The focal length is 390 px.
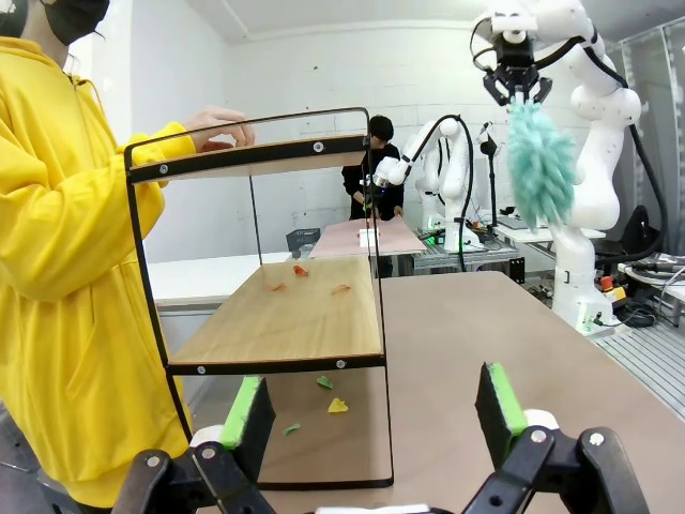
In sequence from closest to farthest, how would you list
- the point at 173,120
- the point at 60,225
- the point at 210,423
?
the point at 60,225, the point at 210,423, the point at 173,120

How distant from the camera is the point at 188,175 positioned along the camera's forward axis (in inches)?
11.75

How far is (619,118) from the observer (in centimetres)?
71.6

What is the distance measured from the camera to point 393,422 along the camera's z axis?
18.39 inches

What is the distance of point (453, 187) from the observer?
1941 mm

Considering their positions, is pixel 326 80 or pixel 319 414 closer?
pixel 319 414

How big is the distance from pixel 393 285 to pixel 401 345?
37.3 cm

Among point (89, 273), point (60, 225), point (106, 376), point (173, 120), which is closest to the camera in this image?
point (60, 225)

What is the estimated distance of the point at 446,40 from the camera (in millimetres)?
3205

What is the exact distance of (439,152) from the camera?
8.701ft

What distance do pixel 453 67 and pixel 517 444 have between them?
390.6 cm

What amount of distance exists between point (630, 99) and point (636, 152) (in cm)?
304.7

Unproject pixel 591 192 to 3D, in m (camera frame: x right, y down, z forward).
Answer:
(0.583, -0.205, 0.796)

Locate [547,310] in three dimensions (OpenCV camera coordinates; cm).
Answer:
(42.7, 7.2, 76.3)

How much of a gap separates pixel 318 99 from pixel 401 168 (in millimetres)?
1840

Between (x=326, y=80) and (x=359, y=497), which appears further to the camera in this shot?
(x=326, y=80)

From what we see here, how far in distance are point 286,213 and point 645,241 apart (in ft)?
9.926

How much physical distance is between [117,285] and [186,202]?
2.084 metres

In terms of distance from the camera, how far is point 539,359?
56.9cm

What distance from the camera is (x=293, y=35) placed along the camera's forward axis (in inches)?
125.33

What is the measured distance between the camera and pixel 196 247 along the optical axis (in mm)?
2421

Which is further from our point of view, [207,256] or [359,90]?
[359,90]

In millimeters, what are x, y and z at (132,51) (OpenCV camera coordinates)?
(-1150, -1184, 1565)
